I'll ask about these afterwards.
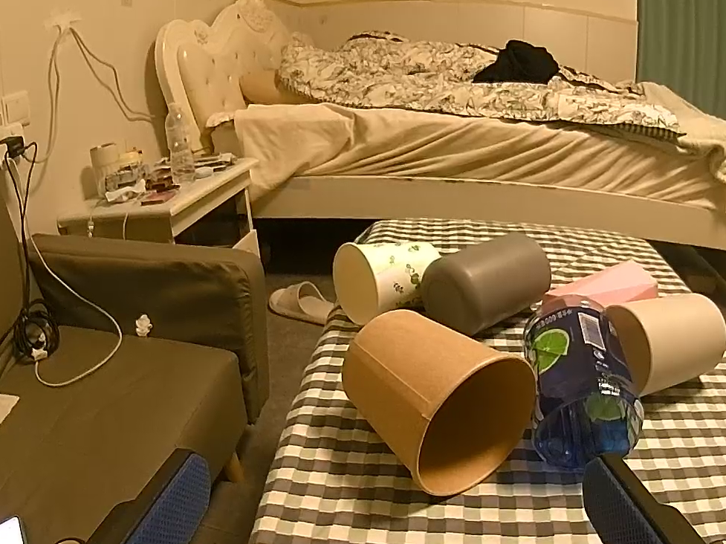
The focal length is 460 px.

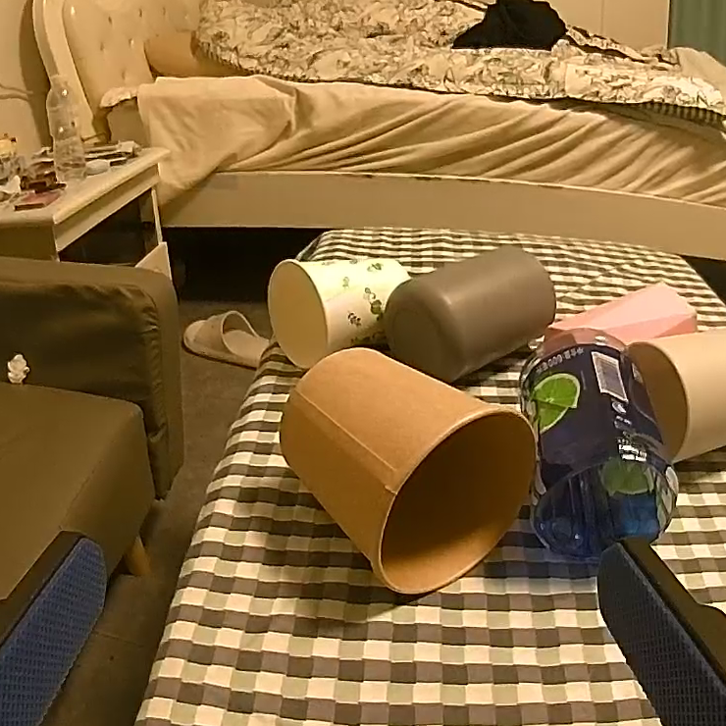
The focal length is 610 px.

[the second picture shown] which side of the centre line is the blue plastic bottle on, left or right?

right

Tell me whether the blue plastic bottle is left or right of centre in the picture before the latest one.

right

